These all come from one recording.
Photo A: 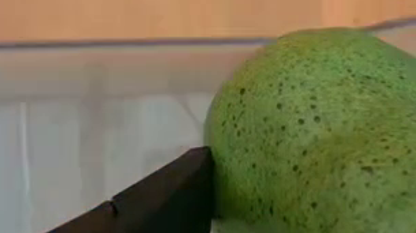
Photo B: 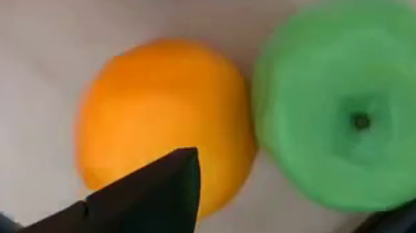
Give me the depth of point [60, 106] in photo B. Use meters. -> 0.245
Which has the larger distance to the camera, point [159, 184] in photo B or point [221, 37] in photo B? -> point [221, 37] in photo B
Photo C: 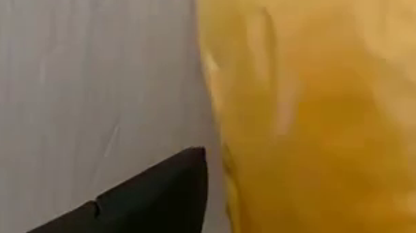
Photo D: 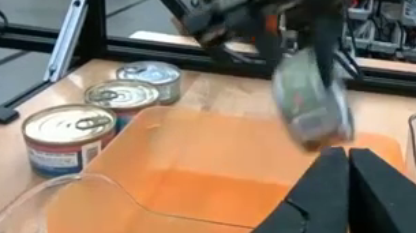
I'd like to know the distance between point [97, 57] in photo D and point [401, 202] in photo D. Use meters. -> 0.693
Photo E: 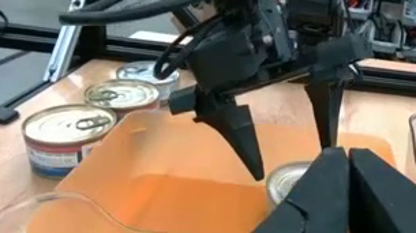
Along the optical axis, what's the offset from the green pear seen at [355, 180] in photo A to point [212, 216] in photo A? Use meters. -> 0.030
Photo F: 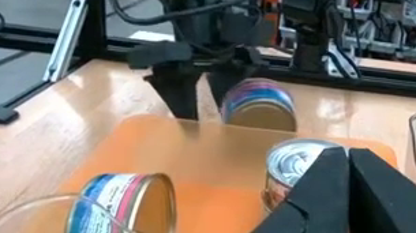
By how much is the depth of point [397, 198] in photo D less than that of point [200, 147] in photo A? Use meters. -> 0.037
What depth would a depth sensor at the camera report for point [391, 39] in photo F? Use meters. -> 2.385
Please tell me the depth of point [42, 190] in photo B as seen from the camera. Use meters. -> 0.262
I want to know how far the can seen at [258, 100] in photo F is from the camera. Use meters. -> 0.475
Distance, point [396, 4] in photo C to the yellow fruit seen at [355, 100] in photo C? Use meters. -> 0.019
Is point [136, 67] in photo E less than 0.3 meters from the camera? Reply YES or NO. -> NO.
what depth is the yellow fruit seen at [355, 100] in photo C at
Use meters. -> 0.074
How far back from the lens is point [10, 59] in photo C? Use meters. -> 0.136
